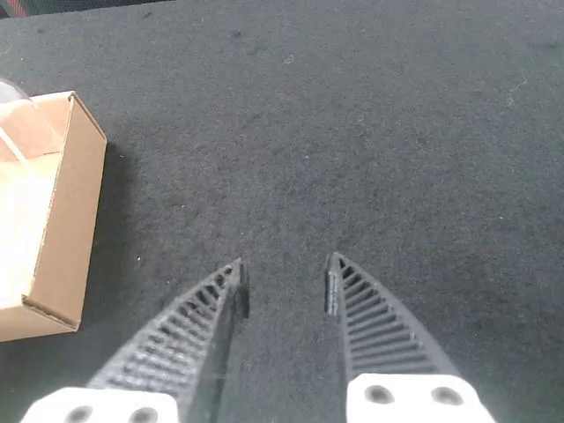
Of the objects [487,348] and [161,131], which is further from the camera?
[161,131]

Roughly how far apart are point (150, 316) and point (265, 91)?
0.604 ft

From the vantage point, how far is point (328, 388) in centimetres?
20.1

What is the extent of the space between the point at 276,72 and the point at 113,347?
227 mm

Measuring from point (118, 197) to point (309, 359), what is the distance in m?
0.169

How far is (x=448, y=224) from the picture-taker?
0.775 ft

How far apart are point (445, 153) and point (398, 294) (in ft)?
0.333

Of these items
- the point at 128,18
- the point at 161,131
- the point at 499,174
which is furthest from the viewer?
the point at 128,18

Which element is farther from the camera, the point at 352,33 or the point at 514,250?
the point at 352,33

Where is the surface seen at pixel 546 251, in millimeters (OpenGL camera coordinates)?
(148, -24, -220)

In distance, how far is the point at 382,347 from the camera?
0.093 m

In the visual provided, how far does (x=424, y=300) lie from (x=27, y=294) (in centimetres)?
20.3

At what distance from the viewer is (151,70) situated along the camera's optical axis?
34.0 cm

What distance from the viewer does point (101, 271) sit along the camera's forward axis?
0.252 metres

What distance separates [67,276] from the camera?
23.2 centimetres

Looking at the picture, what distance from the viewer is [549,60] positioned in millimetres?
285

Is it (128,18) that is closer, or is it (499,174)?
(499,174)

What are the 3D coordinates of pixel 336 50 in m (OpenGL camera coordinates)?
(0.047, 0.125, -0.321)

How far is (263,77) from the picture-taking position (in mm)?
318

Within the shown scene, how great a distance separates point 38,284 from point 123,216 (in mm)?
76

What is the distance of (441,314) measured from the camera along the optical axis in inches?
8.35

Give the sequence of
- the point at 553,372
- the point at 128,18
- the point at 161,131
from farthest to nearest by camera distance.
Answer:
the point at 128,18
the point at 161,131
the point at 553,372

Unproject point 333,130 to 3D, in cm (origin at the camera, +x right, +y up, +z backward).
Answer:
(4.0, 5.4, -28.2)
